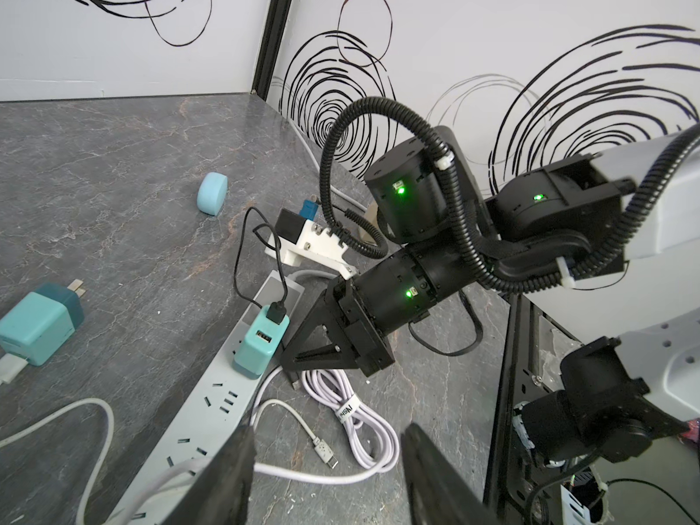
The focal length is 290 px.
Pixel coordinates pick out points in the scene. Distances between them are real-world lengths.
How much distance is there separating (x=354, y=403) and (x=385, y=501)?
0.080 meters

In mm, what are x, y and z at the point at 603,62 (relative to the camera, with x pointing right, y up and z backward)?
(362, 270, -459)

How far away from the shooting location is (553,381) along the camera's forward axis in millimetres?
488

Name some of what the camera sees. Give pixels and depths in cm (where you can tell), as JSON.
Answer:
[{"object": "white power strip", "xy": [204, 400], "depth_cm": 21.7}, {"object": "lilac cable coil", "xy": [345, 400]}, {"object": "thin black cable", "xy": [239, 251]}, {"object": "teal adapter", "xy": [258, 344], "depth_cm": 21.7}]

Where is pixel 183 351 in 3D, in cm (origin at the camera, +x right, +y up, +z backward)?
(-15.5, -7.7, -25.9)

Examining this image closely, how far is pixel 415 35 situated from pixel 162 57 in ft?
1.493

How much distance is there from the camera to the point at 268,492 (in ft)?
0.745

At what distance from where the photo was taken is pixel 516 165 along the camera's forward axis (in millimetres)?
555

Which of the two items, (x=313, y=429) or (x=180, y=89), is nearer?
(x=313, y=429)

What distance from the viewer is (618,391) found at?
300mm

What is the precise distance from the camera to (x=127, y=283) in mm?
273

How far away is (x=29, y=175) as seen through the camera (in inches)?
11.51

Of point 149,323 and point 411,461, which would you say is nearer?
point 411,461

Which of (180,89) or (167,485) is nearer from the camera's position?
(167,485)

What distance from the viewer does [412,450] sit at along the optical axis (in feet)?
0.273

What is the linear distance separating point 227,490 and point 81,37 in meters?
0.598

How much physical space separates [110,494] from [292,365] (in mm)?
156

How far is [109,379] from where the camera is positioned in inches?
8.64
